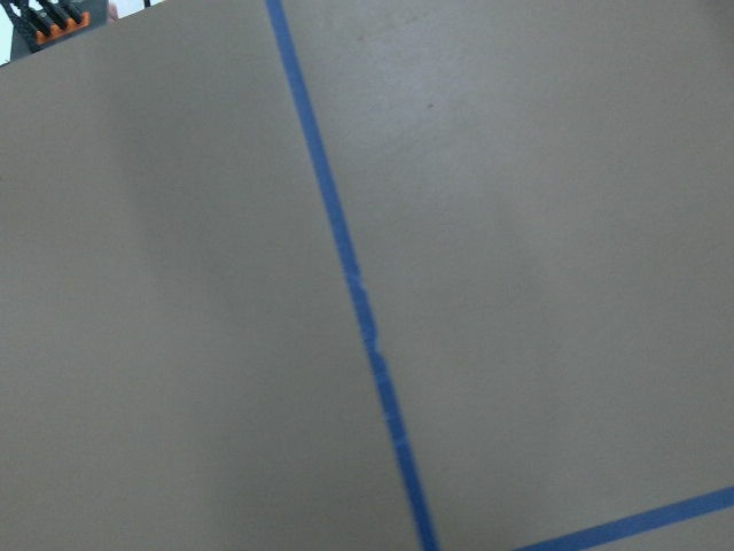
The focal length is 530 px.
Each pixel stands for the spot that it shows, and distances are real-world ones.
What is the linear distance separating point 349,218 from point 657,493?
23.4 centimetres

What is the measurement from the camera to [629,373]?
300mm

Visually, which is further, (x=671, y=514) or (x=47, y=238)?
(x=47, y=238)

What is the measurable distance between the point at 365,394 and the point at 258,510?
92mm

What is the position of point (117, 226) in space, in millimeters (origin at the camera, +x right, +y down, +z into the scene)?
(-161, -30, 341)

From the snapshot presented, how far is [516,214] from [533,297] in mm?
51

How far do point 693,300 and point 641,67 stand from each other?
0.142 meters

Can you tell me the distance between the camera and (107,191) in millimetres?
345

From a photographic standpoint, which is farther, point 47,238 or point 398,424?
point 47,238

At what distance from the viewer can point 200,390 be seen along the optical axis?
32.1 cm

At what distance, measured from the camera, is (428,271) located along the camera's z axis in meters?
0.318

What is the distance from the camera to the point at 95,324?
1.096 feet

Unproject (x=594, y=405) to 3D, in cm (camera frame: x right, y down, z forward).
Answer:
(12.8, 7.5, 30.0)

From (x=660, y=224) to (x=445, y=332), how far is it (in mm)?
139

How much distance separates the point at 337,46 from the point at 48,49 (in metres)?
0.202

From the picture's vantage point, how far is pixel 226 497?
313 mm

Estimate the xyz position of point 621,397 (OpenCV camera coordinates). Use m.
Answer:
(0.142, 0.070, 0.299)

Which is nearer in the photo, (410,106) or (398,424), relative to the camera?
(398,424)

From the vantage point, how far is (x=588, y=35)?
1.063ft

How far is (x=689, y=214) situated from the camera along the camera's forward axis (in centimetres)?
30.6

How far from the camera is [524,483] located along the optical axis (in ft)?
0.981
